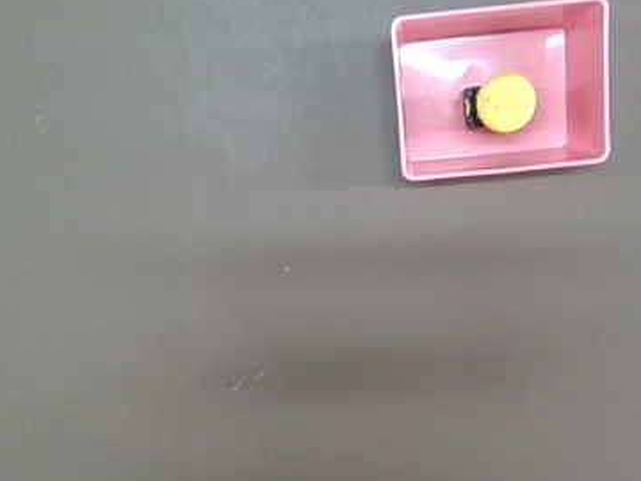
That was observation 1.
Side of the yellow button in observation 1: right.
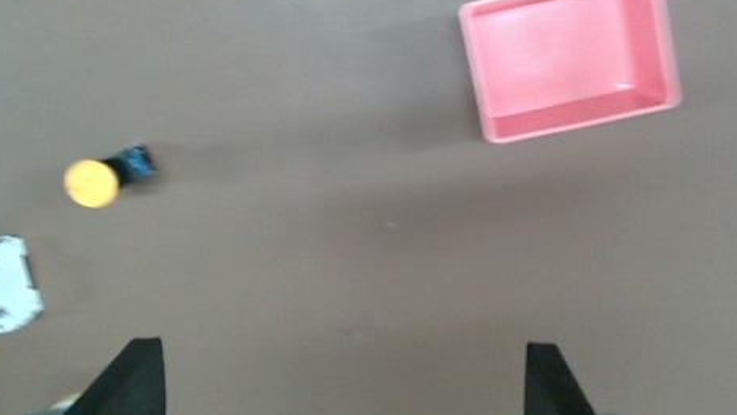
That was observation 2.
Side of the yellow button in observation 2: left.
